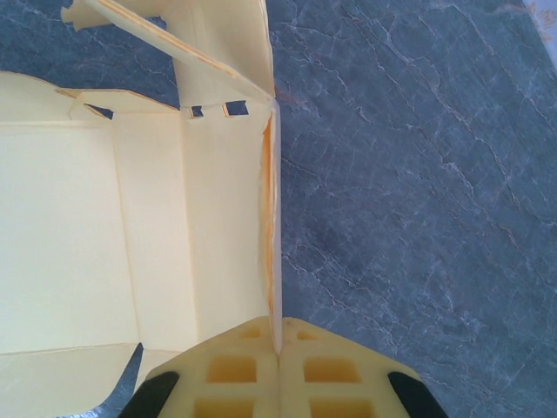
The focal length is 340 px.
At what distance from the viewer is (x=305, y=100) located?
261 millimetres

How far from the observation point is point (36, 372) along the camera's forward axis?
200 millimetres

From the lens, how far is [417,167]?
0.939 ft

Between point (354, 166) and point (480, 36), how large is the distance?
17.3 centimetres

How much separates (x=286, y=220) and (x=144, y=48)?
15.6 centimetres

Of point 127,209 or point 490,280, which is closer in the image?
point 127,209

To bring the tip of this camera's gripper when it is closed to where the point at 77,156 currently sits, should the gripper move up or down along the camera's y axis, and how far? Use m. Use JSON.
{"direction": "up", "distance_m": 0.064}

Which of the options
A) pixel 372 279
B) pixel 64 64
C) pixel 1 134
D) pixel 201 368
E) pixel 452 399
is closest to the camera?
pixel 201 368

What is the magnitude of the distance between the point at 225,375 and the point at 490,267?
12.18 inches

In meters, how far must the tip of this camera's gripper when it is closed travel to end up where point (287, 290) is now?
0.167

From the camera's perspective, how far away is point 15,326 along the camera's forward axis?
201 millimetres

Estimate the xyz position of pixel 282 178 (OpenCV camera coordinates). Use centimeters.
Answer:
(0.0, -2.0, 25.6)

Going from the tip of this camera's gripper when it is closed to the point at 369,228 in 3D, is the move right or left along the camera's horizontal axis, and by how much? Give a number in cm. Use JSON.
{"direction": "right", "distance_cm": 7.0}

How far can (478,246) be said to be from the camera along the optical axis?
0.993 feet

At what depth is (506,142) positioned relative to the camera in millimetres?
310

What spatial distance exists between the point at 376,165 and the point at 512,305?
190 millimetres

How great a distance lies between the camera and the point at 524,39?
0.315 metres

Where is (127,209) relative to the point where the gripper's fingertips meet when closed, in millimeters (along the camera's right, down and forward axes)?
(-92, -33, 108)

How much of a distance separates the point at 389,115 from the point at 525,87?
148 mm

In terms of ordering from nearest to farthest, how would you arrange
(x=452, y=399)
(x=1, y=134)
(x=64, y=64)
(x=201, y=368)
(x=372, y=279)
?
(x=201, y=368) < (x=1, y=134) < (x=64, y=64) < (x=372, y=279) < (x=452, y=399)

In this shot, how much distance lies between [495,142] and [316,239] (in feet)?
0.631

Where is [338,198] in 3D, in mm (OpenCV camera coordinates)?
(45, -6, 268)

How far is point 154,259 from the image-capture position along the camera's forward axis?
0.680ft

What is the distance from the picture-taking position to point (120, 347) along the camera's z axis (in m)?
0.213

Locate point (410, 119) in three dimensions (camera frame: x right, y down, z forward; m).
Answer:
(0.108, -0.072, 0.284)

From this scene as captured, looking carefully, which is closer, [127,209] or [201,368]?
[201,368]
